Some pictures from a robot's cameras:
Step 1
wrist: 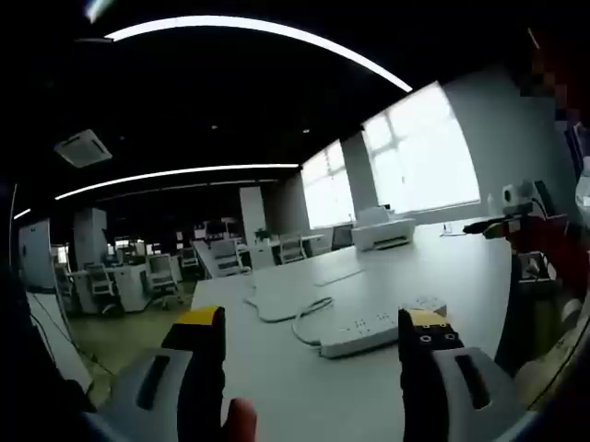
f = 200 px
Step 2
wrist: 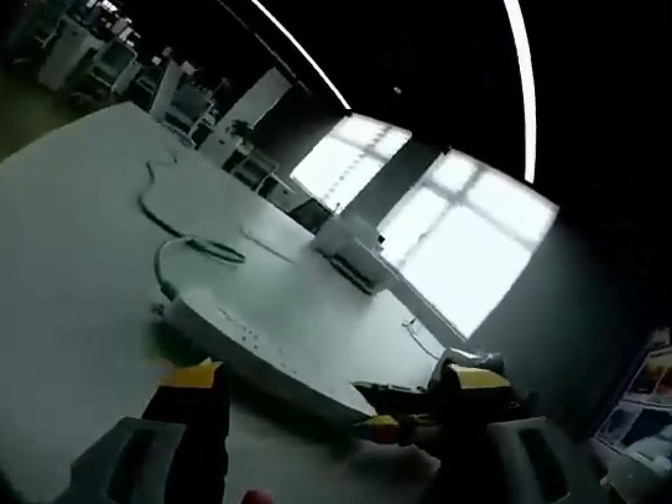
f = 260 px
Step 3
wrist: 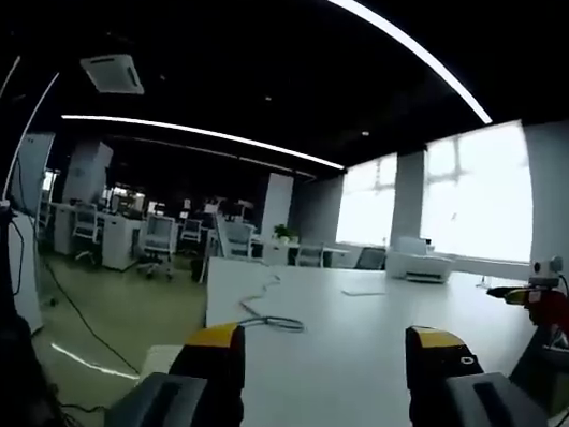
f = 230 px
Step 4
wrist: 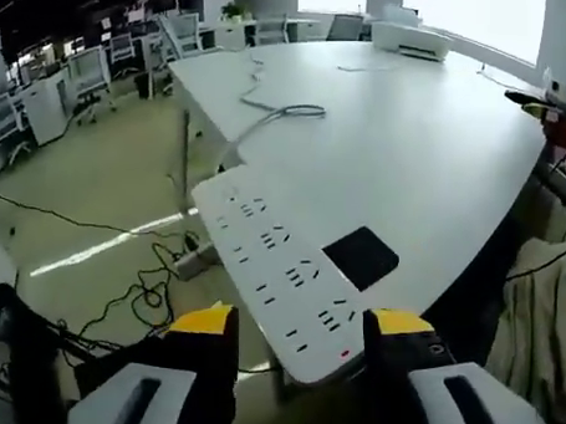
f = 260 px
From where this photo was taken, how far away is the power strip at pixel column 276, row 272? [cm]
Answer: 20
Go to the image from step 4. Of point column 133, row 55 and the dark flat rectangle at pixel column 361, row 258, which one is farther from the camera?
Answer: point column 133, row 55
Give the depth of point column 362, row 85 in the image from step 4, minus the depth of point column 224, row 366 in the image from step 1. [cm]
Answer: 34
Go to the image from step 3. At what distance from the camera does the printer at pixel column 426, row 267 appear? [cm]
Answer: 114
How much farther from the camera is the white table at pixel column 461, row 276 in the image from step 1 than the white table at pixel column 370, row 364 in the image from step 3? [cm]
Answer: 15
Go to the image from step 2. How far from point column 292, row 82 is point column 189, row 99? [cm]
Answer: 373
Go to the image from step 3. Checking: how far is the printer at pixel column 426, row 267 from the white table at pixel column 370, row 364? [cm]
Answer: 115
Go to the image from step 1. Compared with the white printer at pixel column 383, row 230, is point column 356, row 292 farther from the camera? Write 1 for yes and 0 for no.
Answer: 0
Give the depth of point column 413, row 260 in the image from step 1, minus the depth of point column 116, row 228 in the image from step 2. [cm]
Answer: 53
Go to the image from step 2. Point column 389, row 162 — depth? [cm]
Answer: 359
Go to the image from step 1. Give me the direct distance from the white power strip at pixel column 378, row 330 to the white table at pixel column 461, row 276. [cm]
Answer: 35
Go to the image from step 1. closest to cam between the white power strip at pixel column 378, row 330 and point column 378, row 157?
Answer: white power strip at pixel column 378, row 330
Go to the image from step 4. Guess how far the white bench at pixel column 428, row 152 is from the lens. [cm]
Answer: 34
